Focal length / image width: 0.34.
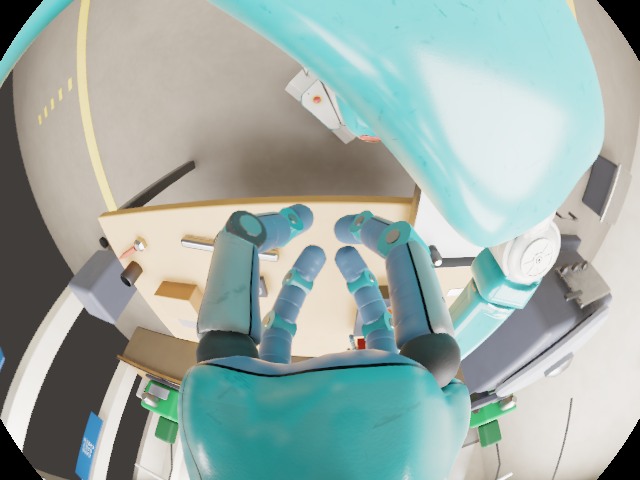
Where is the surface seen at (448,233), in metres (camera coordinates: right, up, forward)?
(0.390, 0.020, 0.592)

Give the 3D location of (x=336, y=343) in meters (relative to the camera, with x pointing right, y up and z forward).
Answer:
(0.079, -0.498, 0.982)

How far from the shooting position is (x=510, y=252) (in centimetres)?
19.1

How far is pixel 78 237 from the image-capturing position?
171.3 cm

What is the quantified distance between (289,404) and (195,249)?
76.8 cm

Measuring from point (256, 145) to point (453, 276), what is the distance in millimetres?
1222

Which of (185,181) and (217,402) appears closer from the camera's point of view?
(217,402)

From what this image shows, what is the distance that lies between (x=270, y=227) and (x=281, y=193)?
4.450 feet

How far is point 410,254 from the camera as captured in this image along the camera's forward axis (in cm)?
6.3

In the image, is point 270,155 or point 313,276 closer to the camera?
point 313,276

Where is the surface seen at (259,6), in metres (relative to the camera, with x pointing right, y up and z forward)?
(-0.035, 0.135, 0.072)

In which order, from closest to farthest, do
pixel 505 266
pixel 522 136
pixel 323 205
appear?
pixel 522 136 → pixel 505 266 → pixel 323 205

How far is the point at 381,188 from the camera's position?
1.34 metres

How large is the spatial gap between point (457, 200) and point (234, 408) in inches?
6.71

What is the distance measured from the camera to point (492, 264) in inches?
9.38

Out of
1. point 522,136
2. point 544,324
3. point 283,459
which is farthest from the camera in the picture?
point 544,324

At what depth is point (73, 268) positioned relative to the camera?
7.096 ft

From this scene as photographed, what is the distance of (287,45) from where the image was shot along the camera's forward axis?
0.10m

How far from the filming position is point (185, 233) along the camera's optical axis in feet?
2.07

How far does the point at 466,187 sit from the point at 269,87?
124.5cm

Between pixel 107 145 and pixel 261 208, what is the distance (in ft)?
6.03

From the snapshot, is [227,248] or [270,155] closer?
[227,248]

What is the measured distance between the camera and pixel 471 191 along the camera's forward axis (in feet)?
0.42
